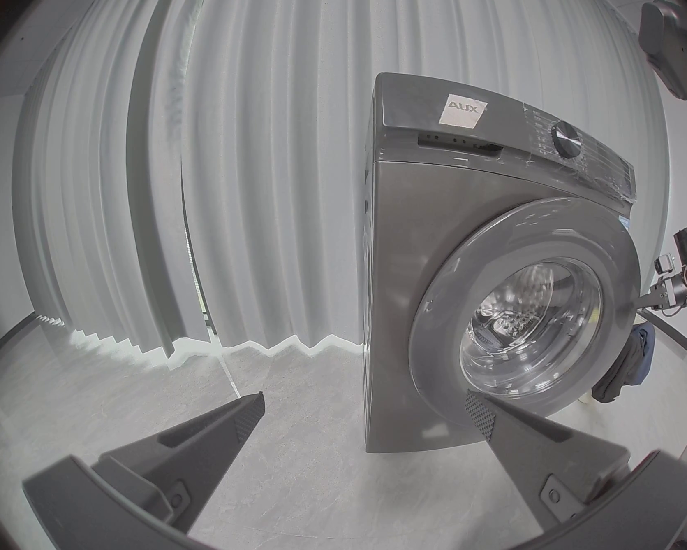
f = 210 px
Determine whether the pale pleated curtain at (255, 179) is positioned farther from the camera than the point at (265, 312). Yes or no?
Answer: No.
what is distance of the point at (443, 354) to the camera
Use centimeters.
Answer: 32.0 cm.
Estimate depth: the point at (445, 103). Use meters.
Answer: 0.208 m.
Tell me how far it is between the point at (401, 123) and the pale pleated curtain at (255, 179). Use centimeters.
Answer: 67.0 cm.
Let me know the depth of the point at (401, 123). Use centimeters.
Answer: 21.9 cm.
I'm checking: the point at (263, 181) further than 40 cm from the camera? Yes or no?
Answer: Yes.
